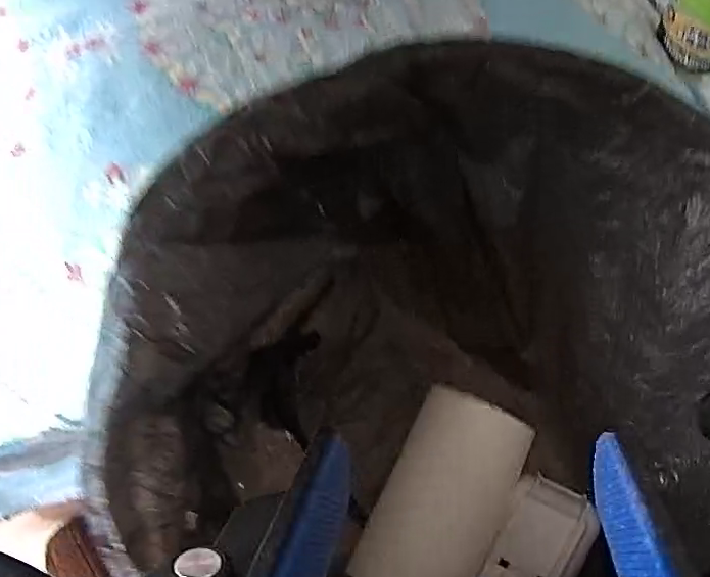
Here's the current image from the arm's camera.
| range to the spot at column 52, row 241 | 30.2 centimetres |
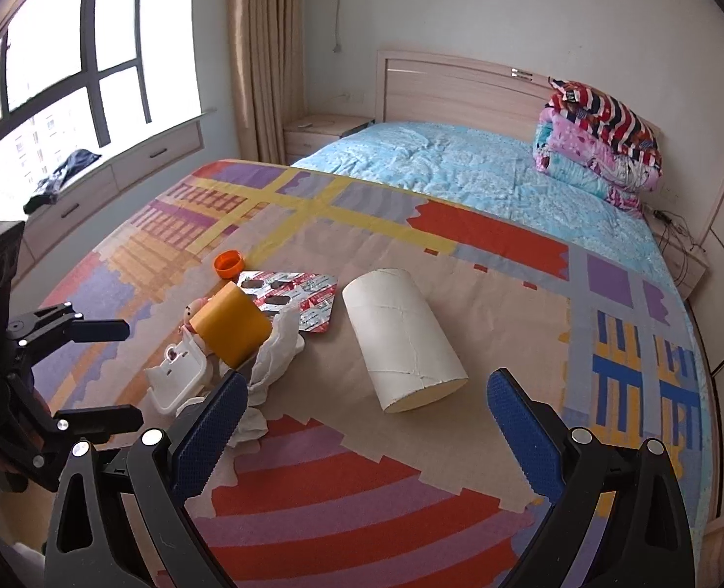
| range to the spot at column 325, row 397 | 18.9 centimetres |
